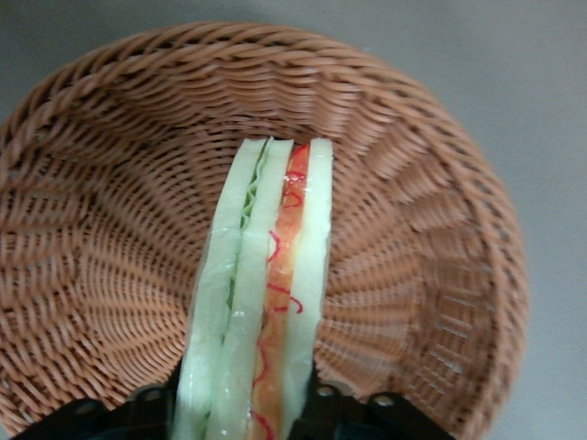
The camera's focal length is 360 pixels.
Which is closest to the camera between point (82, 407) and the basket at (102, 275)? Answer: point (82, 407)
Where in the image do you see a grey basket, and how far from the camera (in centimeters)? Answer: not found
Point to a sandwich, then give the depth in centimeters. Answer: (261, 303), 13.1cm
